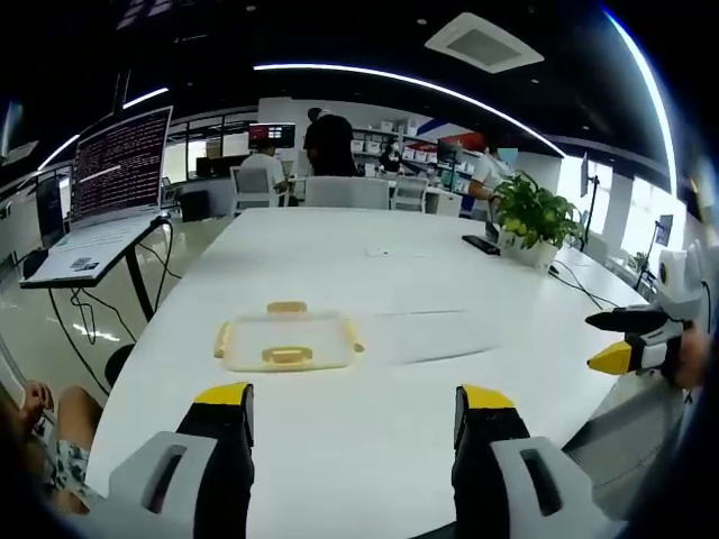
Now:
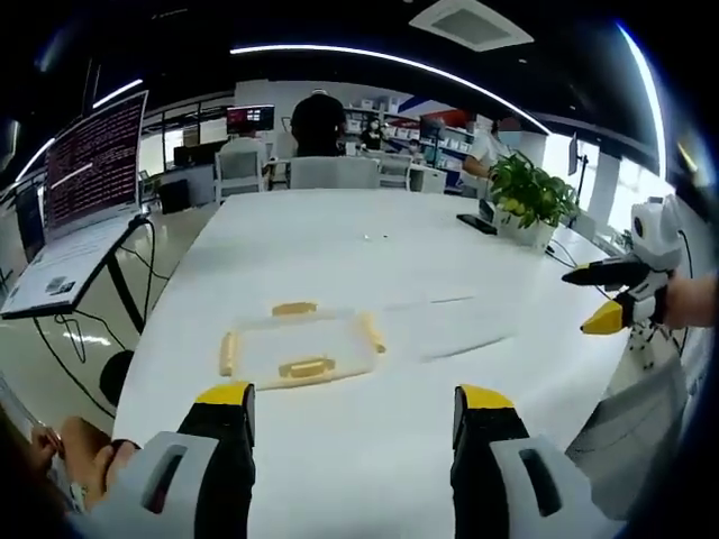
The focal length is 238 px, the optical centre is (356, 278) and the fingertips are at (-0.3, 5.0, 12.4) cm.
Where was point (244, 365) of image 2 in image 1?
[235, 350]
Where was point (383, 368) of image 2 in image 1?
[359, 365]
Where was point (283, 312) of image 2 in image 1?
[277, 310]
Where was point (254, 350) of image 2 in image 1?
[245, 338]
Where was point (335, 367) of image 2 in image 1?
[312, 358]
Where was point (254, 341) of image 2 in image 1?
[246, 331]
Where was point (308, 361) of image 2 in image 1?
[288, 348]
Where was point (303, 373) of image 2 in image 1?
[284, 359]
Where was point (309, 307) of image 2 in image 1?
[300, 306]
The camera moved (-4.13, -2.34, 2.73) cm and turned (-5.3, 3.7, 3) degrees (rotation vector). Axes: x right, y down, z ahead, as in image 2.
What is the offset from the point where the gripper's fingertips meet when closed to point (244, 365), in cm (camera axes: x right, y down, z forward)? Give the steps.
Same point in image 1: (235, 350)
Lens distortion: significant, but it mostly cancels in the depth
With the camera's turn undone = (235, 350) rotated by (5.3, -3.7, -3) degrees = (222, 335)
Parallax in y = 335 - 365 = -30 px
Pixels from centre = 335 - 278 = 57 px
Depth = (focal length * move down - pixels from centre * move ahead) / parallax = (238 * (-2.34) - 57 * 2.73) / (-30) = (-556.92 - 155.61) / (-30) = -712.53 / (-30) = 23.8 cm
Right of the camera: about -12.8 cm
Down from the camera: about 10.0 cm
From the fingertips = (right, down, depth) - fingertips = (-12.8, 10.0, 23.8) - (-0.3, 5.0, 12.4) = (-12.5, 5.0, 11.4) cm
Between the fingers? no
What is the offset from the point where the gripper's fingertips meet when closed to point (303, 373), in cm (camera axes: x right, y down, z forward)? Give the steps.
Same point in image 1: (284, 359)
Lens distortion: small
With the camera's turn undone = (284, 359) rotated by (5.3, -3.7, -3) degrees = (273, 341)
Parallax in y = 341 - 373 = -32 px
Pixels from centre = 341 - 278 = 63 px
Depth = (focal length * move down - pixels from centre * move ahead) / parallax = (238 * (-2.34) - 63 * 2.73) / (-32) = (-556.92 - 171.99) / (-32) = -728.91 / (-32) = 22.8 cm
Right of the camera: about -5.4 cm
Down from the camera: about 9.8 cm
From the fingertips = (right, down, depth) - fingertips = (-5.4, 9.8, 22.8) - (-0.3, 5.0, 12.4) = (-5.1, 4.8, 10.4) cm
Between the fingers? no
